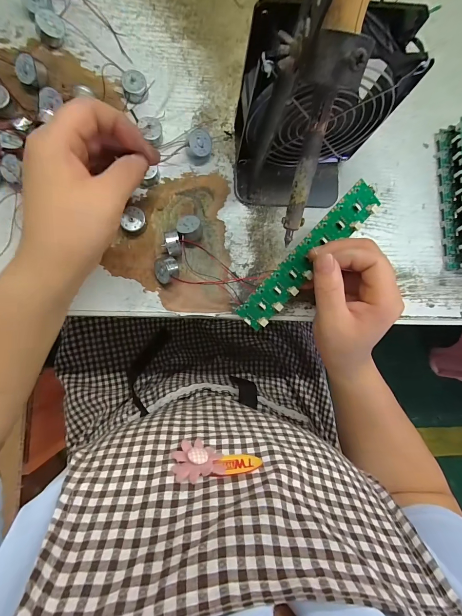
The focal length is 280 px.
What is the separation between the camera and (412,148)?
316 millimetres

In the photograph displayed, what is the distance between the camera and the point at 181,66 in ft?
0.963

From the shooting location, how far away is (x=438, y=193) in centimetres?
31.5

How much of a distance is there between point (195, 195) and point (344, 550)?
301 mm

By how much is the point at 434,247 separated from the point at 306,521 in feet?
0.990

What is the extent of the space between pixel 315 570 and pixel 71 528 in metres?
0.137

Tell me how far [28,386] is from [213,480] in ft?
0.561

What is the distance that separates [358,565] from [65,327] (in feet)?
1.474

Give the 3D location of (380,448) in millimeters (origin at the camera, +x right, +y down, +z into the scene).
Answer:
(152, 142, 287)

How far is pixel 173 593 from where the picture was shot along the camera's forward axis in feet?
0.438

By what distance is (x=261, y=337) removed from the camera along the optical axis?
52.6cm

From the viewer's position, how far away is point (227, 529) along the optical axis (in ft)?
0.517

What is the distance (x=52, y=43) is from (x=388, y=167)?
1.197 feet

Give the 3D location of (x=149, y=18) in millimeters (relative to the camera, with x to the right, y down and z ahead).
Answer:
(-84, -298, 292)

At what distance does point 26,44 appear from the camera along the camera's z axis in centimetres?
27.5

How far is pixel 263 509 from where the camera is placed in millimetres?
170

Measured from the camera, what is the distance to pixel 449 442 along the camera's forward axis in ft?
3.217

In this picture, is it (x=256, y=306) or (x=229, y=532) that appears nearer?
(x=229, y=532)

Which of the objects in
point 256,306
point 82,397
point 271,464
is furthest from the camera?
point 82,397

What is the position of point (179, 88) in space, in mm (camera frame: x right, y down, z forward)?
(-53, -226, 292)

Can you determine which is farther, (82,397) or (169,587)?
(82,397)

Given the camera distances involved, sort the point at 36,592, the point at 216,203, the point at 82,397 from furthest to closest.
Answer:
the point at 82,397 → the point at 216,203 → the point at 36,592

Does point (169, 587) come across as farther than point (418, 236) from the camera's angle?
No
